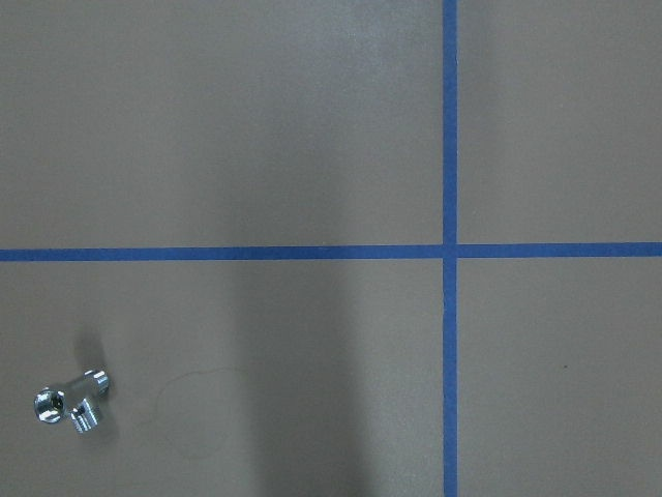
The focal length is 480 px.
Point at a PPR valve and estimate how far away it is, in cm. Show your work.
Location: (74, 399)
Edge pixels: (67, 382), (86, 431)
Size in pixels = √((86 − 67)² + (431 − 382)²) = 53 px
Physical size ≈ 4.0 cm
Distance = focal length × physical size / size in pixels = 480 × 4.0 / 53 = 36.2 cm
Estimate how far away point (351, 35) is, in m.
0.355
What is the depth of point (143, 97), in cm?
37.2
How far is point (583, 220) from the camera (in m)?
0.341
